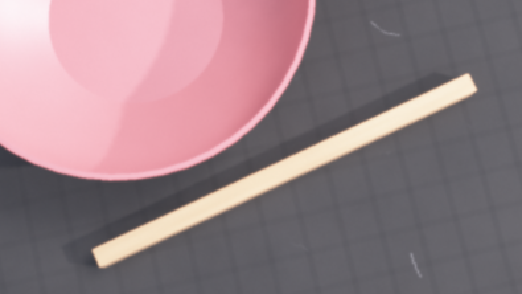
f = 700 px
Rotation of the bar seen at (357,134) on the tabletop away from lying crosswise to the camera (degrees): 25
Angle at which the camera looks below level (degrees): 80
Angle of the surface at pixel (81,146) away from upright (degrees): 51
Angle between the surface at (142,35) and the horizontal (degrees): 0
